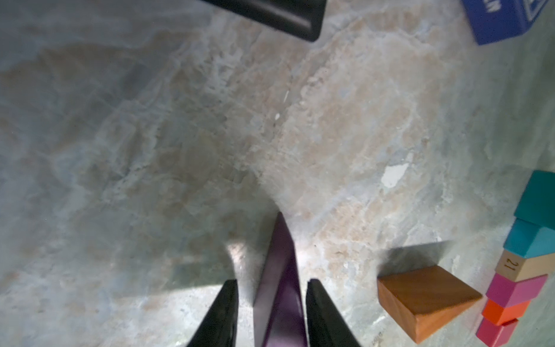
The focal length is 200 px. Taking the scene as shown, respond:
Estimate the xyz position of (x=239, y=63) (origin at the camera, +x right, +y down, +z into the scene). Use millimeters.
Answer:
(-14, -38, 74)

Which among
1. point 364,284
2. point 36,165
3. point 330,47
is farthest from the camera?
point 364,284

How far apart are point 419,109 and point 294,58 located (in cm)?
7.6

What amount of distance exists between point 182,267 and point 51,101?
0.072 meters

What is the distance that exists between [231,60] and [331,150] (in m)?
0.058

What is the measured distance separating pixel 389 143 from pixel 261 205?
7.5 cm

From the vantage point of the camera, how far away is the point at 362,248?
12.6 centimetres

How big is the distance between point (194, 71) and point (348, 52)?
6.4 cm

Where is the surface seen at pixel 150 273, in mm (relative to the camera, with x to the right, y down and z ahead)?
(-55, 40, 84)

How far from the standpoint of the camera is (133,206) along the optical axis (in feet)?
0.246

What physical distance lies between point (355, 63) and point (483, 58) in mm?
85

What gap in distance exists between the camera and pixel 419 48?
0.325ft

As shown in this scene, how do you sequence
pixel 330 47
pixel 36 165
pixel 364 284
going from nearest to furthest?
pixel 36 165
pixel 330 47
pixel 364 284

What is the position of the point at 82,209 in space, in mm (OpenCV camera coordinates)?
(-70, 12, 70)

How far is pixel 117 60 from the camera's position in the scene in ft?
0.203

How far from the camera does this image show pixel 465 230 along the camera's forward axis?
160 millimetres

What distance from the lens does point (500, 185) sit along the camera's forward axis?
158 mm

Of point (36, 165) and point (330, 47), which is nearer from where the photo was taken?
point (36, 165)

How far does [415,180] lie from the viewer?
124mm

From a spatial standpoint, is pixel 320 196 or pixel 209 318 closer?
pixel 209 318

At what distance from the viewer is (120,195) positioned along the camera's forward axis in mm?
73

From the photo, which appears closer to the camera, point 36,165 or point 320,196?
point 36,165

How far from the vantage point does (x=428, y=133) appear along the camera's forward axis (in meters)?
0.117
